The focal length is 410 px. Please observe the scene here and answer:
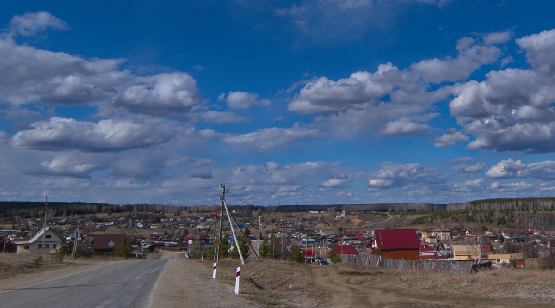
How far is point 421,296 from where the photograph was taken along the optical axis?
21578 millimetres

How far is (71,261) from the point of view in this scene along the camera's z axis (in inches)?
1807

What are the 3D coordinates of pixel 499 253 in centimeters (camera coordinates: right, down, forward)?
(3732, 1674, 6962)

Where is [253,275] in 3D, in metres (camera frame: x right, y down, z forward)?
(-1.54, 7.89, 26.84)

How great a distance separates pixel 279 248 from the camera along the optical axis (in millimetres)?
51406

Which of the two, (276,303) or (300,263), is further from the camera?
(300,263)

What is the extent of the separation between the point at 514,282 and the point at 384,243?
31828mm

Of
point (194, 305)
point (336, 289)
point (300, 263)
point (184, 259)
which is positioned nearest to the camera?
point (194, 305)

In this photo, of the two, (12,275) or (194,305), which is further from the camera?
(12,275)

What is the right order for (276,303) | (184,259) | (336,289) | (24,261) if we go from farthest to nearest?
1. (184,259)
2. (24,261)
3. (336,289)
4. (276,303)

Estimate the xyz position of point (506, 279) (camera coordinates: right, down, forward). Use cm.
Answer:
(1289, 706, 2331)

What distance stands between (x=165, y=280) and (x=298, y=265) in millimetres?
24141

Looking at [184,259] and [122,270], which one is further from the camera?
[184,259]

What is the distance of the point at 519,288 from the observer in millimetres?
21359

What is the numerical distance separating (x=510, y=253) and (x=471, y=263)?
1732 inches

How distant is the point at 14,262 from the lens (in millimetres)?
29391

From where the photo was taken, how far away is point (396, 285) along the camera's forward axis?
86.1 ft

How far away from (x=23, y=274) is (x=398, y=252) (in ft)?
140

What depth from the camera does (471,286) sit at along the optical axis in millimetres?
23078

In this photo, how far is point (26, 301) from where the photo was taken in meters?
12.2

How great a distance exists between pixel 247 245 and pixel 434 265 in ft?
82.0

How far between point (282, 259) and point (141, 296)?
37.4 meters

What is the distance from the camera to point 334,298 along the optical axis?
20297 mm
